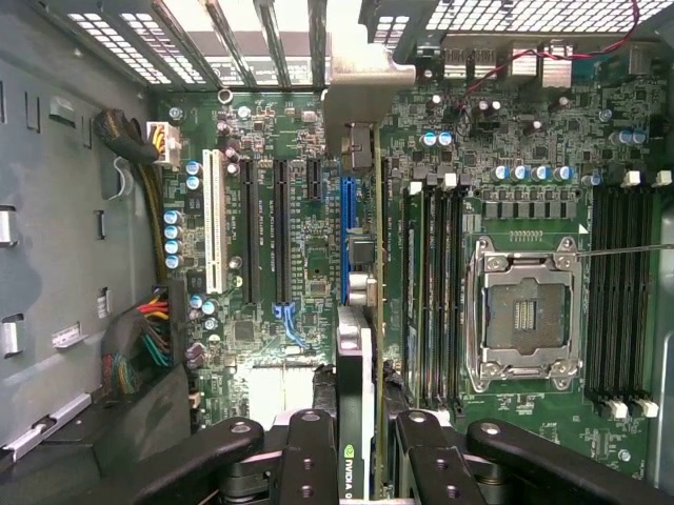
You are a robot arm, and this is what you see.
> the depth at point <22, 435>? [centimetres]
Roughly 14.7 centimetres from the viewpoint.
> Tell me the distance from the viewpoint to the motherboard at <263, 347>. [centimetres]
Approximately 26.7 centimetres.
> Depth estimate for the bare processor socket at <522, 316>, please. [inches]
About 10.6 inches from the camera.
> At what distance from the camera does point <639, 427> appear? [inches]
That's 11.1 inches.
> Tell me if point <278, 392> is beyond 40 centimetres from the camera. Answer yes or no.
no
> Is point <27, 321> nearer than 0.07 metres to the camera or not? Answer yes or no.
no
